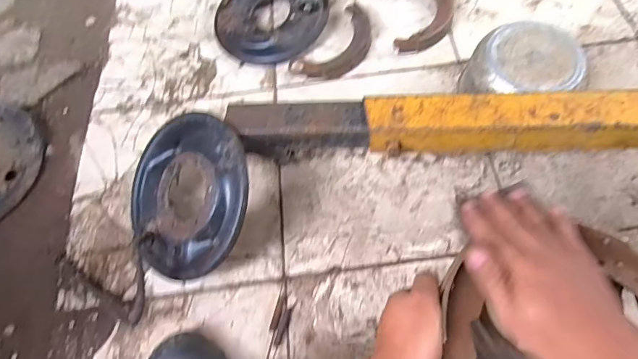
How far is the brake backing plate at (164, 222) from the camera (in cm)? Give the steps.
Edges: (189, 112), (189, 279)
Real size across the view: about 27.6 cm
Apparent size = 279 - 112 = 167 px
Focal length: about 420 px
Distance = focal length * real size / apparent size = 420 * 27.6 / 167 = 69.4 cm
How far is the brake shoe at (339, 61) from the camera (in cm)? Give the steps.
Edges: (361, 7), (295, 74)
Real size across the view: about 20.9 cm
Apparent size = sqrt((361 - 295)^2 + (74 - 7)^2) = 94 px
Distance = focal length * real size / apparent size = 420 * 20.9 / 94 = 93.4 cm
